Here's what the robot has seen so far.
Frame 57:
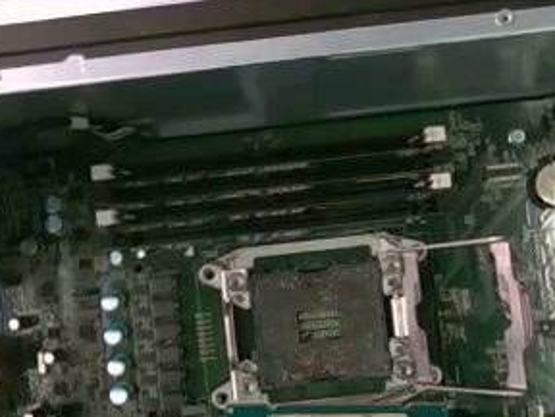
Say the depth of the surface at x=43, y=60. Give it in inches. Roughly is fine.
approximately 8 inches

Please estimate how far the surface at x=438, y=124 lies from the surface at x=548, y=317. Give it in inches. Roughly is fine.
approximately 4 inches

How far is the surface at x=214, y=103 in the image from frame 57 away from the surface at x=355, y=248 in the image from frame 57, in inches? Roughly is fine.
approximately 4 inches

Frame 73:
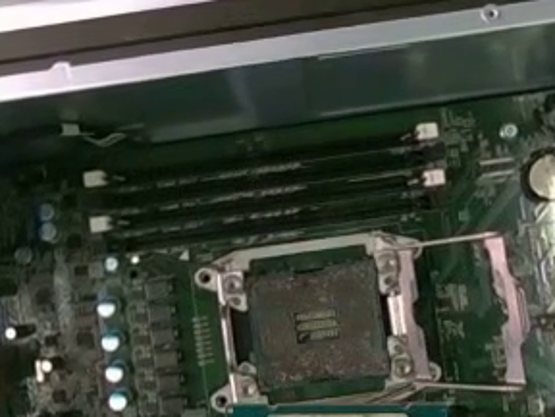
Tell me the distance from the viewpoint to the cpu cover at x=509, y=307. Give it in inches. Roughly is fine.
approximately 13 inches

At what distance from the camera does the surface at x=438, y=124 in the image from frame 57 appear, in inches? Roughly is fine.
approximately 14 inches

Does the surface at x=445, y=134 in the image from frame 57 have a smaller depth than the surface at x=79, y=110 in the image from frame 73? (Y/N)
N

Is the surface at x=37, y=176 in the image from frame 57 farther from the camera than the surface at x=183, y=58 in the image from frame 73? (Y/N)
Y

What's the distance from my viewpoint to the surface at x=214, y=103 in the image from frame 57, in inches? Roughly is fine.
approximately 12 inches

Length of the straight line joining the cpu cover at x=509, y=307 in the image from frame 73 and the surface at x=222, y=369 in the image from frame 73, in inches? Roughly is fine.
approximately 5 inches

